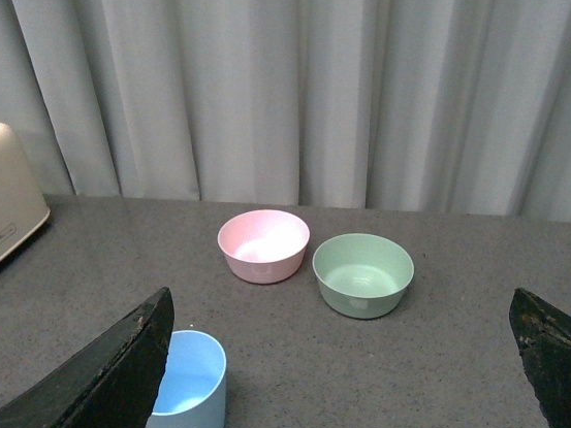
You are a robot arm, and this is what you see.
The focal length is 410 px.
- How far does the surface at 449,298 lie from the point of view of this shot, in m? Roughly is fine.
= 0.49
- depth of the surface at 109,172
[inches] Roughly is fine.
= 28
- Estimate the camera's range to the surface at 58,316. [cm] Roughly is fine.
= 49
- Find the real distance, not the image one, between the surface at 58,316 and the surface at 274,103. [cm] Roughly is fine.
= 39
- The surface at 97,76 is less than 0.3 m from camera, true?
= No
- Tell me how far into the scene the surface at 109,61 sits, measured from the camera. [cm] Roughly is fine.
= 60
